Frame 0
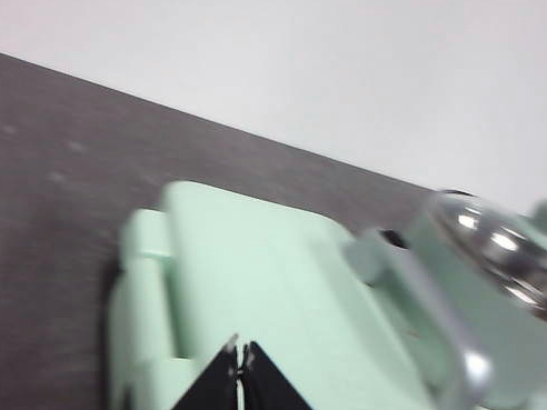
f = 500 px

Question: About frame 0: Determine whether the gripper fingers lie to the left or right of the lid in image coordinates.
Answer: left

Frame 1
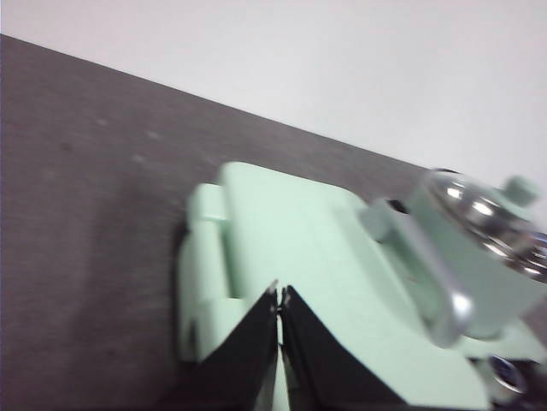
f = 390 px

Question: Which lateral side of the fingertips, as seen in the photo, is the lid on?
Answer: right

